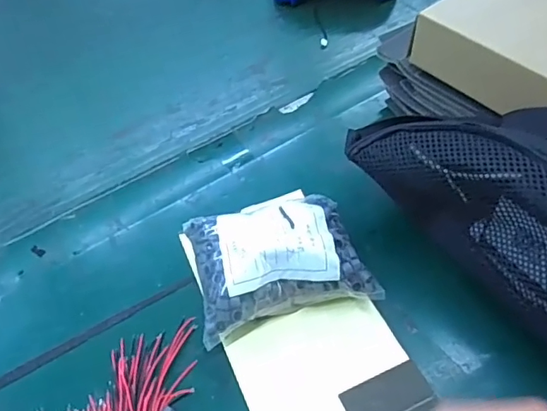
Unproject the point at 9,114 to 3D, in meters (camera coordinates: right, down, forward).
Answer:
(-0.301, -0.104, 0.570)

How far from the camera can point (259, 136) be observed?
0.525 metres

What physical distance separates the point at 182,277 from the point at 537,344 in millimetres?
276

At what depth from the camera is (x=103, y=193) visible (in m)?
0.483

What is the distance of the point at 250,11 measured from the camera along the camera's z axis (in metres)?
0.705

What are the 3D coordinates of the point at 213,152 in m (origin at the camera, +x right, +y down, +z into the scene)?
(-0.062, -0.055, 0.511)

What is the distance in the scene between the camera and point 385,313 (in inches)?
15.57

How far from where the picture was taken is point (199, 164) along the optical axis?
1.644 feet

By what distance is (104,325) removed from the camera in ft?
1.308

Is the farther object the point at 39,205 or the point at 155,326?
the point at 39,205

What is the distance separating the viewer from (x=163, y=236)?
0.447 meters

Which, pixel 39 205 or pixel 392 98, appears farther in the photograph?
pixel 392 98

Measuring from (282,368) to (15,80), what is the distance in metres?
0.494

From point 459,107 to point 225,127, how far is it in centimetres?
23.6

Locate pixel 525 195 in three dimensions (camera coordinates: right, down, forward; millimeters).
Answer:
(170, -7, 338)

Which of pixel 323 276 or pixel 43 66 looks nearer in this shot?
pixel 323 276

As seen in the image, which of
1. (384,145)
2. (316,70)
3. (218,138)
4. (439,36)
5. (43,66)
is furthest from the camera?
(43,66)

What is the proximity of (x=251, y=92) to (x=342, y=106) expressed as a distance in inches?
4.18

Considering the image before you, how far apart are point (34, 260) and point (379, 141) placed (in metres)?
0.310

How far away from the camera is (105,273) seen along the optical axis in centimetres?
42.7

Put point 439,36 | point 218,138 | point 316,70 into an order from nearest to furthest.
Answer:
point 439,36 → point 218,138 → point 316,70

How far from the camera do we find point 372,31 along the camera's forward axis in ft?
2.077

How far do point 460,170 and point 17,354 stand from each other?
0.363 metres
